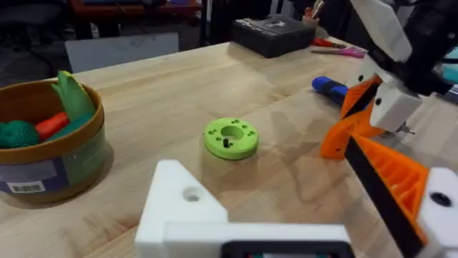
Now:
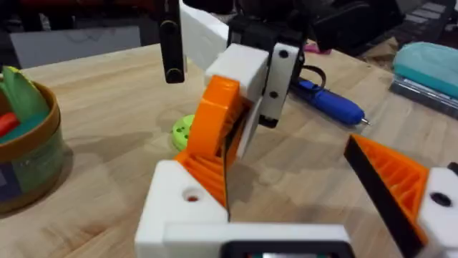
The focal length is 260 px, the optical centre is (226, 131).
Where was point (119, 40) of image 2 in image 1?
[159, 46]
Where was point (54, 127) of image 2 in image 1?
[98, 126]
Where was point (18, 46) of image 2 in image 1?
[70, 52]
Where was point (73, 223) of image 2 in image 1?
[111, 215]
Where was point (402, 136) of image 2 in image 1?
[450, 146]
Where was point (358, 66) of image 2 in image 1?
hidden
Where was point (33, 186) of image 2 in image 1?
[78, 179]
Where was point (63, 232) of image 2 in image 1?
[102, 222]
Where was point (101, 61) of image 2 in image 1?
[141, 66]
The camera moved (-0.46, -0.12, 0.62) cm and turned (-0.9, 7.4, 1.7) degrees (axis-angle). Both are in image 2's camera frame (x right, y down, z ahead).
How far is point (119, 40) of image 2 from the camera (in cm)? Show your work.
Same point in image 1: (159, 46)
Lens distortion: small
With the camera's turn undone = (159, 46) rotated by (0.9, -7.4, -1.7) degrees = (119, 40)
Shift in x = 119 - 119 = 0 px, too small to triangulate
Depth ~ 149.7 cm
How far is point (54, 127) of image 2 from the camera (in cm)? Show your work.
Same point in image 1: (98, 126)
Lens distortion: small
With the camera's turn undone = (98, 126) rotated by (0.9, -7.4, -1.7) degrees = (53, 126)
Shift in x = 53 - 54 = -1 px, too small to triangulate
Depth ~ 27.8 cm
